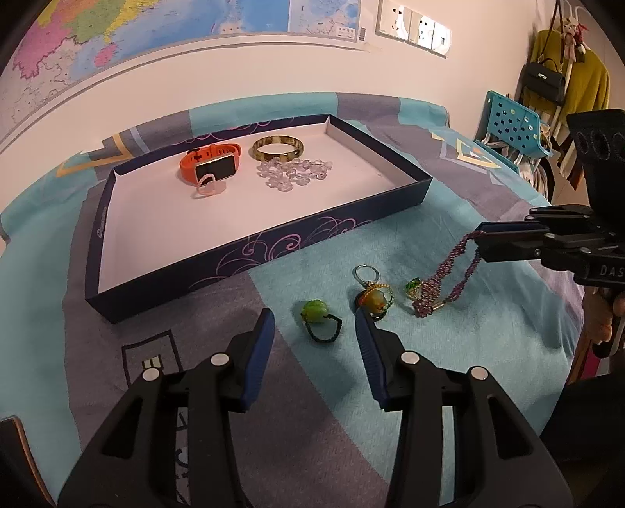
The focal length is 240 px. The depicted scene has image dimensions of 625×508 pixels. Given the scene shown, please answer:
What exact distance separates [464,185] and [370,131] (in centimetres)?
16.4

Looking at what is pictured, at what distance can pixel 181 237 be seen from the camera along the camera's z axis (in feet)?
0.557

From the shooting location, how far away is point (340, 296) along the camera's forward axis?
0.501 ft

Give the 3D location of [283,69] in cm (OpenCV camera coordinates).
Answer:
(-5.0, -29.4, 30.2)

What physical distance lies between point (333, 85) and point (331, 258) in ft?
1.189

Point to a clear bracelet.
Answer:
(295, 176)

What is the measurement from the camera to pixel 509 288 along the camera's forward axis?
0.540 ft

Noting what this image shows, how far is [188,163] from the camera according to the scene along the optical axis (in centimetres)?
22.6

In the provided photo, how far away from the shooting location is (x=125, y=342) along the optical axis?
11.0cm

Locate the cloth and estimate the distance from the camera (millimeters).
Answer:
(468, 351), 128 millimeters

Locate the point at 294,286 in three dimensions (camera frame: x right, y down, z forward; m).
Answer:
(-0.013, 0.022, 0.155)

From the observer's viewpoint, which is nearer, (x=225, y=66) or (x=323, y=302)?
(x=323, y=302)

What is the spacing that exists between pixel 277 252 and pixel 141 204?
15.7cm

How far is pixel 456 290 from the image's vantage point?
0.489 feet

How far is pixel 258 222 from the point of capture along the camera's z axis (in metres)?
0.188

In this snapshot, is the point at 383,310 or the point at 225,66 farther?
the point at 225,66

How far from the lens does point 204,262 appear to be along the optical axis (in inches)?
5.14

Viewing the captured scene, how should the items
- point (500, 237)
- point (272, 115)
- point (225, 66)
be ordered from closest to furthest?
1. point (500, 237)
2. point (225, 66)
3. point (272, 115)

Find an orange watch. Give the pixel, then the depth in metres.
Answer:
[208, 166], 0.203 metres

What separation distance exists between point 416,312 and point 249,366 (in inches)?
4.60

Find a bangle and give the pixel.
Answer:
[278, 148]

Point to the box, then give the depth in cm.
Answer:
(254, 250), 14.7 cm

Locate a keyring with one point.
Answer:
(371, 293)
